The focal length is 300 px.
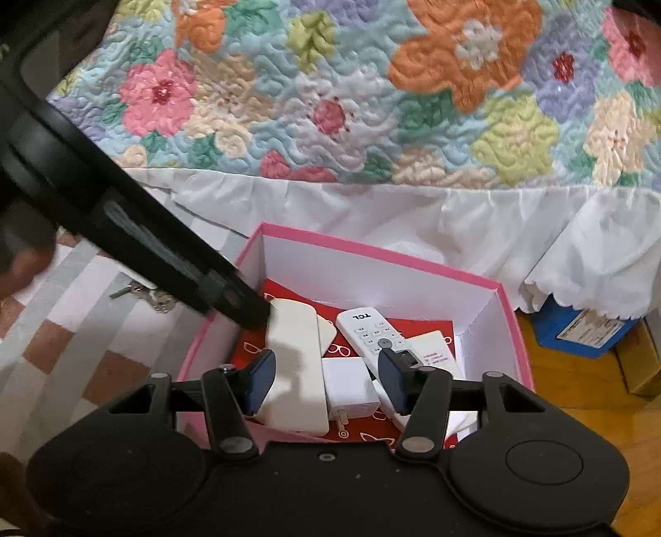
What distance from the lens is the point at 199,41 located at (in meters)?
0.27

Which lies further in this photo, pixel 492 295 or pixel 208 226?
pixel 208 226

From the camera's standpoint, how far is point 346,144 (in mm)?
316

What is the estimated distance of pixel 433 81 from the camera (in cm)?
23.3

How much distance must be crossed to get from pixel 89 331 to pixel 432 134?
18.48 inches

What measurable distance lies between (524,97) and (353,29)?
0.687 feet

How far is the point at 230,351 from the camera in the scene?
286 millimetres

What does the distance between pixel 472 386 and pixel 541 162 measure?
1.177 feet

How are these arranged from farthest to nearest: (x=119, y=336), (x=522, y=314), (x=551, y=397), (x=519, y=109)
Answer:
(x=522, y=314) > (x=551, y=397) > (x=119, y=336) > (x=519, y=109)

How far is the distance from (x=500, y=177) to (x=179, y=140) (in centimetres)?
45.1

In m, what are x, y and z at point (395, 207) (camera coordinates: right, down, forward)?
(0.090, -0.102, 0.382)

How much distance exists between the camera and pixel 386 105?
265 mm

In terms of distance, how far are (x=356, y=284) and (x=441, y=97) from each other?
227 mm

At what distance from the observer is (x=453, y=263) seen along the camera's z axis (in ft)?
1.29

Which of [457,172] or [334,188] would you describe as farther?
[334,188]

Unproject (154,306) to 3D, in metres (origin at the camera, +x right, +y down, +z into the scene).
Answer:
(-0.219, 0.025, 0.347)

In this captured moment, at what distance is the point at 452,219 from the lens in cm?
35.9

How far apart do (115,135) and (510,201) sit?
0.60 metres

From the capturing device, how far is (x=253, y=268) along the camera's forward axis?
0.31 meters

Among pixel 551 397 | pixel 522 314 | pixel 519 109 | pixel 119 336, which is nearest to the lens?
pixel 519 109

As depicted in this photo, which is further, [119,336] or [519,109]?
[119,336]

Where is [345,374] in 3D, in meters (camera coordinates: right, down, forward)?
(0.018, 0.083, 0.282)

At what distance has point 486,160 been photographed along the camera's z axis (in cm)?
30.6
